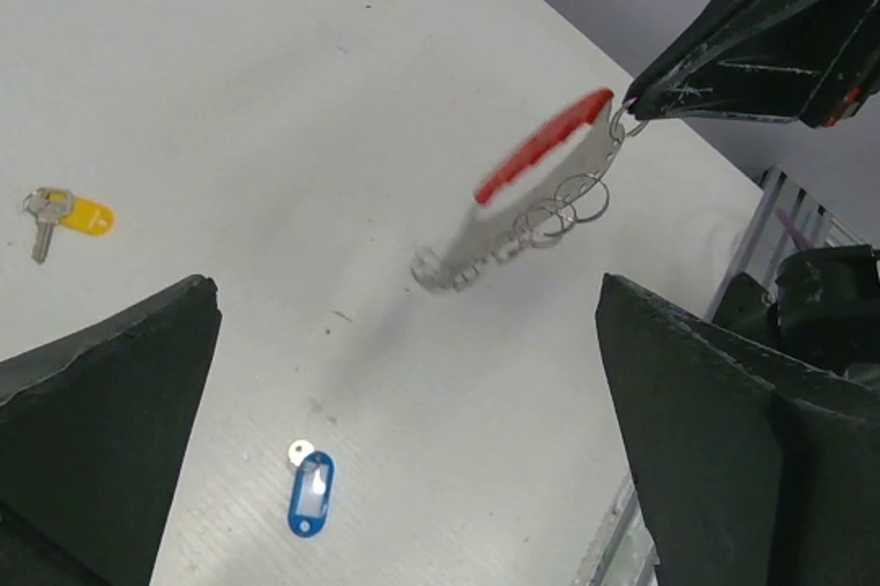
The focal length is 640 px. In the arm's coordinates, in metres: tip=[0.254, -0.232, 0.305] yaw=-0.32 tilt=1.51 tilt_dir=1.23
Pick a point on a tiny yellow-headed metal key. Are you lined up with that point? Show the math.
Tiny yellow-headed metal key: pixel (91, 218)
Spot straight below the gripper: (233, 509)
Gap right in the picture ≈ -0.124 m
Gap up in the picture ≈ 0.167 m
Picture right, in the arm's axes = (cos(yaw), sin(yaw)) = (cos(-0.32), sin(-0.32)) = (0.949, -0.315)
Picture up, in the arm's axes = (-sin(yaw), cos(yaw)) = (0.315, 0.949)
Move = gap right × picture right + gap up × picture up = -0.124 × (0.949, -0.315) + 0.167 × (0.315, 0.949) = (-0.065, 0.198) m
New position = tip + move = (0.254, -0.232) + (-0.065, 0.198) = (0.189, -0.034) m
Distance to move = √((-0.065)² + 0.198²) = 0.208 m
Lined up (within 0.02 m)? 0.208 ≥ 0.02, so no
